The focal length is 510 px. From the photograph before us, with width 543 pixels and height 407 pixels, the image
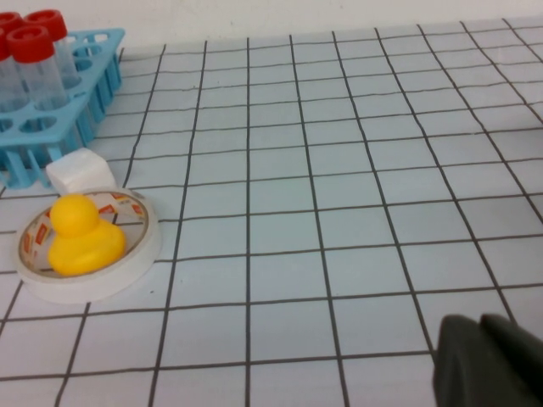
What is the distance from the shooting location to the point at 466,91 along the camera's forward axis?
0.434m

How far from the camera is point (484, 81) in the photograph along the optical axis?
1.458 feet

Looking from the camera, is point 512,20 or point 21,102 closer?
point 21,102

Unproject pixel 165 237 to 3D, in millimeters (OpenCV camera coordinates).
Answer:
(-62, 18, 320)

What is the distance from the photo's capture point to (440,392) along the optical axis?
0.109 meters

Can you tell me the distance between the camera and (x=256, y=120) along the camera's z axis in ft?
1.365

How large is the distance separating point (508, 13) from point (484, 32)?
0.170ft

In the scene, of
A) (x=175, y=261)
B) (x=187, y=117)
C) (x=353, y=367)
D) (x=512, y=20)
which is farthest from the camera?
(x=512, y=20)

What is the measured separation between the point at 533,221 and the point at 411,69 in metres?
0.204

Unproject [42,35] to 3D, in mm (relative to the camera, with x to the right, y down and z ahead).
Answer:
(-137, -108, 320)

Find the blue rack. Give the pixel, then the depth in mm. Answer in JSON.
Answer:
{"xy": [89, 105], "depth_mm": 392}

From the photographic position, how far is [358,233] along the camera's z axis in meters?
0.316

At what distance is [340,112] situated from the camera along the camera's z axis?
16.51 inches

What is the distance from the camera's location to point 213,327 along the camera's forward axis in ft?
0.882

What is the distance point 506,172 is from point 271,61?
241 millimetres

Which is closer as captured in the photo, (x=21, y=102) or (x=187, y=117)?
(x=21, y=102)

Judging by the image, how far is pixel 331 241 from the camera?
0.312 m

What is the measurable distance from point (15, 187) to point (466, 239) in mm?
301
